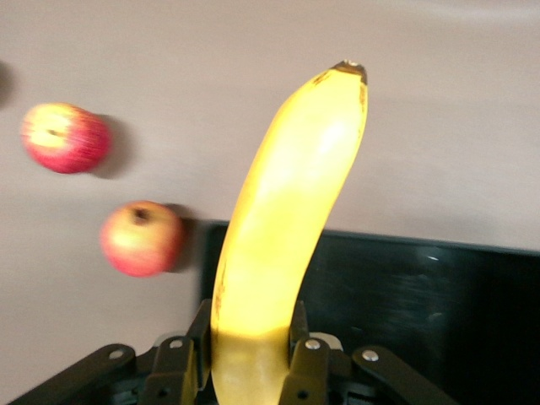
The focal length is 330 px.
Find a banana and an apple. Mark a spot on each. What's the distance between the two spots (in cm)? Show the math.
Banana: pixel (306, 153), depth ≈ 11.3 cm
Apple: pixel (66, 138), depth ≈ 31.6 cm
Gap in the image plane ≈ 21.9 cm
Depth gap = 31.6 - 11.3 = 20.3 cm
Straight-line distance = sqrt(gap in the image plane^2 + depth gap^2) = sqrt(21.9^2 + 20.3^2) = 29.9 cm
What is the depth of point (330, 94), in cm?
11.5
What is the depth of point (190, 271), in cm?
37.8
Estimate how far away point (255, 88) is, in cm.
36.6
